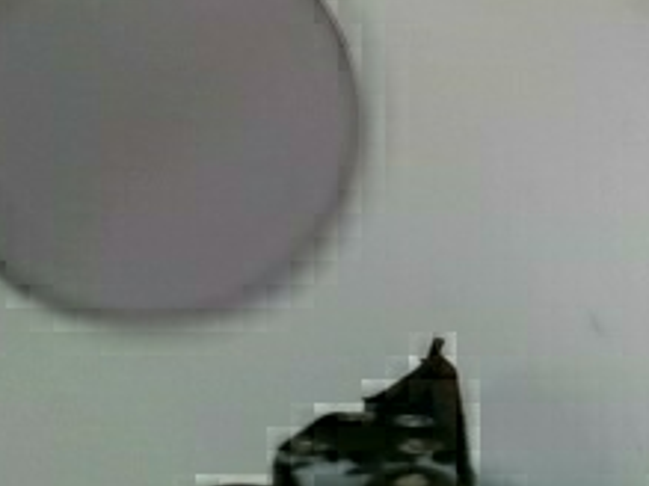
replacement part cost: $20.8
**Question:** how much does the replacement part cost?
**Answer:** it costs $20.8.

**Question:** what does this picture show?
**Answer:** a blurry view of a pale grey surface with a big round greyish shape at the top left and a dark, jagged object at the bottom edge.

**Question:** Give the depth of the spot at pixel (x=422, y=205) relative to the camera. Answer in m. Round it.
**Answer:** 0.51

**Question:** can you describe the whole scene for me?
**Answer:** most of the view is a plain, pale grey surface. a large, smooth, round grey shape is cut off at the top left, and a dark, pointed thing with some lighter patches pokes in from the bottom. the image is blurry and blocky, and the right side is mostly empty.

